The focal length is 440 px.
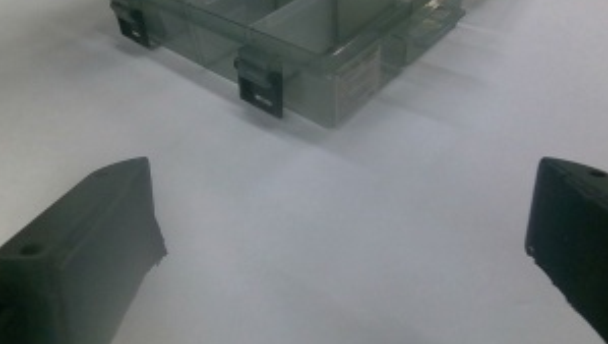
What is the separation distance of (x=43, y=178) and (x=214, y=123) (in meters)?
0.08

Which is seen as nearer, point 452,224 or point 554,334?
point 554,334

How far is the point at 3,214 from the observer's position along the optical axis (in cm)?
19.0

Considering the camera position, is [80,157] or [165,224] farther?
[80,157]

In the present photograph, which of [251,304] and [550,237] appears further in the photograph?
[251,304]

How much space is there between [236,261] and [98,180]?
0.282 ft

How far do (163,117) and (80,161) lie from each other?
4.5cm

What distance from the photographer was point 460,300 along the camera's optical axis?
146mm

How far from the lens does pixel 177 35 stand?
0.25 m

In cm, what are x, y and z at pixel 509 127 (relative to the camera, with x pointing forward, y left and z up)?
(20.0, -9.3, 2.0)

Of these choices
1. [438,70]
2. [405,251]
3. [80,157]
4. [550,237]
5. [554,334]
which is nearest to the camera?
[550,237]

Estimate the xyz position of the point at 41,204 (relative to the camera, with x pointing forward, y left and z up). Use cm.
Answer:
(19.2, 11.4, -1.4)

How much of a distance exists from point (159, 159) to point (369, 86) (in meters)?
0.10

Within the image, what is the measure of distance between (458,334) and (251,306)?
6.7 centimetres

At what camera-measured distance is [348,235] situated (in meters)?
0.17

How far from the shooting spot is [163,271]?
163 mm

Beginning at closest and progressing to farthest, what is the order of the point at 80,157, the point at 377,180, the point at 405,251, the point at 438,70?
the point at 405,251 → the point at 377,180 → the point at 80,157 → the point at 438,70

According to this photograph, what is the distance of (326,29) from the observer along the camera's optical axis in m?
0.24

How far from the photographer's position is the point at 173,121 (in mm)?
224

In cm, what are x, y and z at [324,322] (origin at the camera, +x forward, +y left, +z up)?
(14.5, -0.6, -4.8)

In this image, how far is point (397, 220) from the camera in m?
0.17

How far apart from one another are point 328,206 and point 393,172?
3.3 cm

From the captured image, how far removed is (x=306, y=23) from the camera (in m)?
0.23
